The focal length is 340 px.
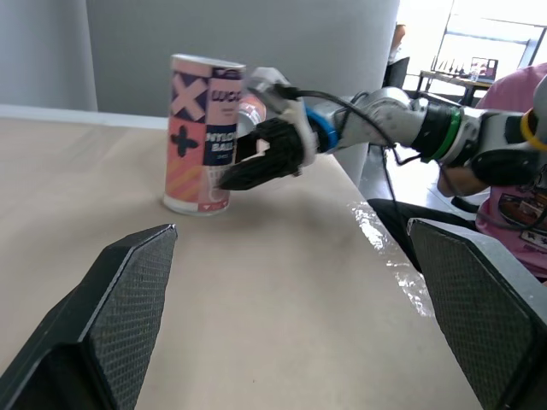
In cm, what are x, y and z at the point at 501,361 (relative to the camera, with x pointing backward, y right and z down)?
(-6.2, 4.2, 2.9)

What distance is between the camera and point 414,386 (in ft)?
0.62

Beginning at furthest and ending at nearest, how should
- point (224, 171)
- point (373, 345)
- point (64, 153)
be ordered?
point (64, 153), point (224, 171), point (373, 345)

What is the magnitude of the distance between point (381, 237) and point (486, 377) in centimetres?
28.2

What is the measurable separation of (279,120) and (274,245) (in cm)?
13.2

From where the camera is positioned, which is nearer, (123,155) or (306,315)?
(306,315)

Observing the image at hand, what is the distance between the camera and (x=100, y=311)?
0.198 ft

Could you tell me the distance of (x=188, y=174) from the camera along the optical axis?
1.065 feet

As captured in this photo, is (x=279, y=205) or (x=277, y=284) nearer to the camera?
(x=277, y=284)

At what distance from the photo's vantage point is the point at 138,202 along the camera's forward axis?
0.35 m

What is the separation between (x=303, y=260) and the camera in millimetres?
291

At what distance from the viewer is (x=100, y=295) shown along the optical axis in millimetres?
63

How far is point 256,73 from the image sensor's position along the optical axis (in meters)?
0.34

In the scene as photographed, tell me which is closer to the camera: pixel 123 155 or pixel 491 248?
pixel 491 248

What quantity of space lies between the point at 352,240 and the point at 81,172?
316 mm

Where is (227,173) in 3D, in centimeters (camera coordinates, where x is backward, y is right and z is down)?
(-33.6, -4.6, -3.1)

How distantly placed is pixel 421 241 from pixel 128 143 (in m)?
0.49

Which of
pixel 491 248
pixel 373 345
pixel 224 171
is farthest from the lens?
pixel 224 171

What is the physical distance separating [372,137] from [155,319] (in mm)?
345

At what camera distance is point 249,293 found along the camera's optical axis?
246mm

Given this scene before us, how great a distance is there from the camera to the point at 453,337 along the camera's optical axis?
0.256ft

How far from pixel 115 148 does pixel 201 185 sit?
0.727 ft

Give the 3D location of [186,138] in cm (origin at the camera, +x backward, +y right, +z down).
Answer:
(-31.2, -8.1, -6.2)
